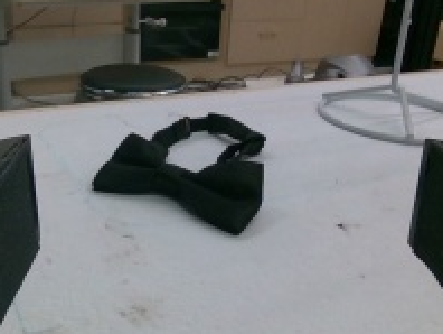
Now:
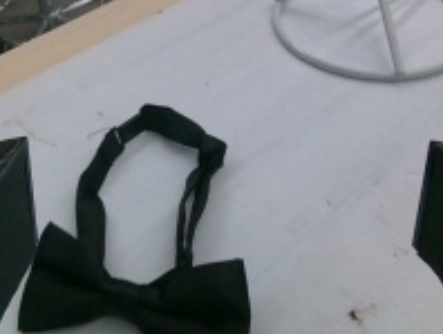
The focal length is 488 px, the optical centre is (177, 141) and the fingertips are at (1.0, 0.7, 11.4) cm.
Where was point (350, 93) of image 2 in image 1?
[369, 142]
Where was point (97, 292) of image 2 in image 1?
[154, 168]
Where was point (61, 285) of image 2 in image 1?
[128, 165]
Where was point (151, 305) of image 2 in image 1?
[190, 177]
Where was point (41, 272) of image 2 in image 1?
[114, 160]
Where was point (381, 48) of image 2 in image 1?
[400, 129]
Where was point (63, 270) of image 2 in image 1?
[132, 158]
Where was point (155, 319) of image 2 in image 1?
[192, 185]
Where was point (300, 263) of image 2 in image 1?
[307, 200]
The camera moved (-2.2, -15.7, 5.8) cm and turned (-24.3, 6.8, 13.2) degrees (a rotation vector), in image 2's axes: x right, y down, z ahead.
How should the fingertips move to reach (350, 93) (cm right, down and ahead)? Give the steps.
In image 1: (369, 142)
Lens distortion: small
Without the rotation = (369, 142) rotated by (24.3, -6.8, -13.2) degrees = (292, -115)
Shift in y = -115 - 93 = -208 px
Pixels from centre = -115 - 141 = -256 px
Depth = (focal length * move down - pixels from centre * move ahead) / shift = (488 * (-15.7) - (-256) * 5.8) / (-208) = (-7661.6 - (-1484.8)) / (-208) = -6176.8 / (-208) = 29.7 cm
Right of the camera = (x - centre x) * depth / focal length = (350 - 177) * 29.7 / 488 = 10.5 cm
Down from the camera = (y - centre y) * depth / focal length = (93 - 141) * 29.7 / 488 = -2.9 cm
From the fingertips = (right, down, depth) - fingertips = (10.5, -2.9, 29.7) - (1.0, 0.7, 11.4) = (9.5, -3.6, 18.3) cm
Would the fingertips close on that exact spot? no
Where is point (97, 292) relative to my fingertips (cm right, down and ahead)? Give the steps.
In image 1: (154, 168)
Lens distortion: small
Without the rotation = (154, 168) rotated by (24.3, -6.8, -13.2) degrees = (73, -35)
Shift in y = -35 - 292 = -327 px
Pixels from centre = -35 - 141 = -176 px
Depth = (focal length * move down - pixels from centre * move ahead) / shift = (488 * (-15.7) - (-176) * 5.8) / (-327) = (-7661.6 - (-1020.8)) / (-327) = -6640.8 / (-327) = 20.3 cm
Right of the camera = (x - centre x) * depth / focal length = (97 - 177) * 20.3 / 488 = -3.3 cm
Down from the camera = (y - centre y) * depth / focal length = (292 - 141) * 20.3 / 488 = 6.3 cm
From the fingertips = (right, down, depth) - fingertips = (-3.3, 6.3, 20.3) - (1.0, 0.7, 11.4) = (-4.3, 5.6, 8.9) cm
Would the fingertips close on that exact spot? no
